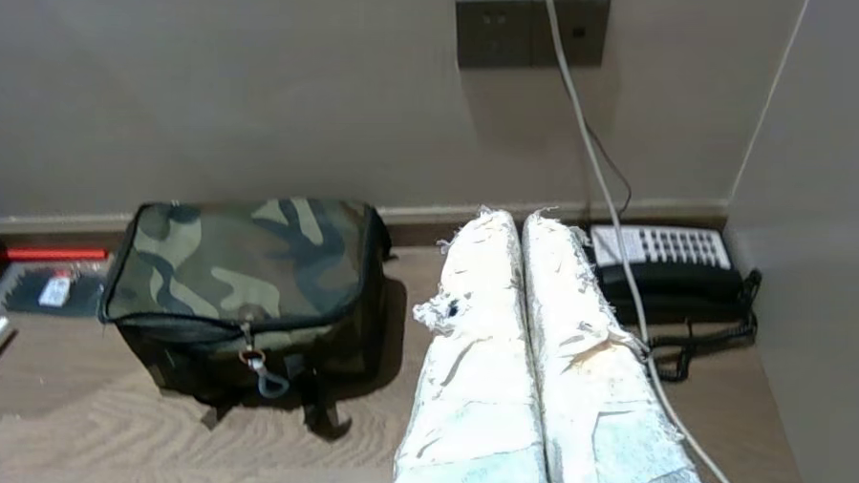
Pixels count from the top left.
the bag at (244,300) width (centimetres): 35.0
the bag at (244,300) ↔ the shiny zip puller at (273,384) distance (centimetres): 12.8
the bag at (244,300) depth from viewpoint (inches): 29.2
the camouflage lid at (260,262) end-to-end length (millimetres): 321
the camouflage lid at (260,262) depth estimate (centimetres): 77.0
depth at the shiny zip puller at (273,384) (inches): 31.6
